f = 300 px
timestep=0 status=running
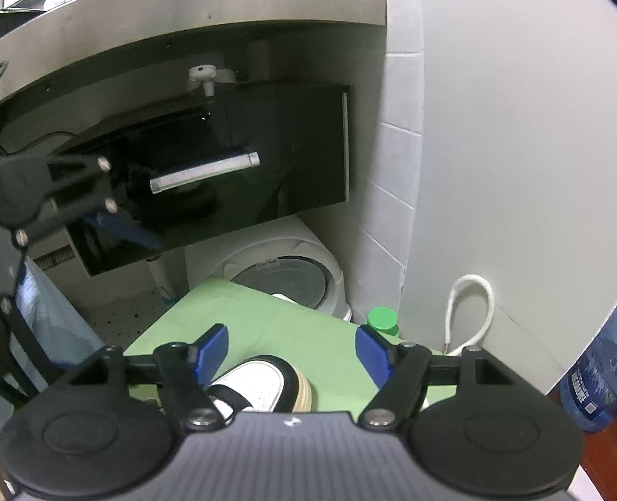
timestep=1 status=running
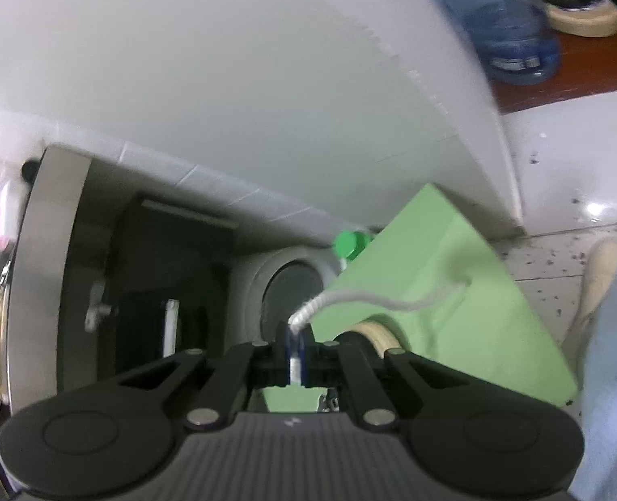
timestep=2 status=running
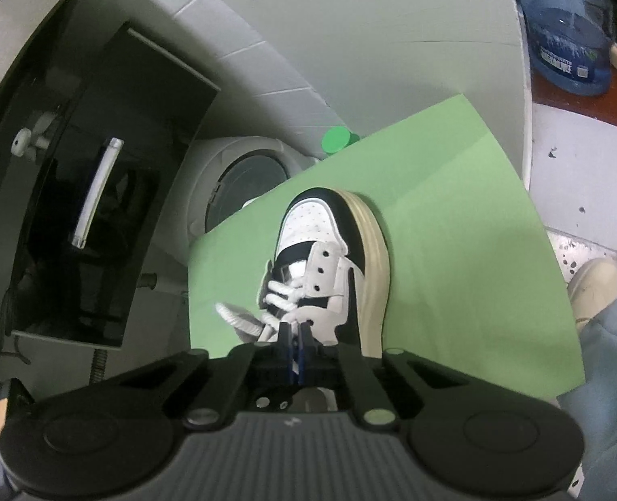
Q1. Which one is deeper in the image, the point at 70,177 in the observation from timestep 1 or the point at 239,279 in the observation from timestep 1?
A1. the point at 239,279 in the observation from timestep 1

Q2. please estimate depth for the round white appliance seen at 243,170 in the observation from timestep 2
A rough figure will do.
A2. about 519 mm

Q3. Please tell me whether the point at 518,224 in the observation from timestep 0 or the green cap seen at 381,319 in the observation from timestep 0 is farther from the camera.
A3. the green cap seen at 381,319 in the observation from timestep 0

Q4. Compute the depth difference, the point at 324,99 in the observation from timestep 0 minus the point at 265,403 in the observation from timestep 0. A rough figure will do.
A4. about 176 mm

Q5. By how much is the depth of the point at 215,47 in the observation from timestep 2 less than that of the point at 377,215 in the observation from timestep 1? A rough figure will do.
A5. 139 mm

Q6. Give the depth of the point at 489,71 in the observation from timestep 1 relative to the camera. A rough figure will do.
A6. about 562 mm

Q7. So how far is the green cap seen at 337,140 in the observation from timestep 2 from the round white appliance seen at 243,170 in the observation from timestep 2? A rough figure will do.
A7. about 192 mm

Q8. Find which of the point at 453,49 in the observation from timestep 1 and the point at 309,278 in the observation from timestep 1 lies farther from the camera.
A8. the point at 309,278 in the observation from timestep 1

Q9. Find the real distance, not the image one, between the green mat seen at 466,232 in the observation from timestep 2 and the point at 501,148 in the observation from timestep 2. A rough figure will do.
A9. about 95 mm

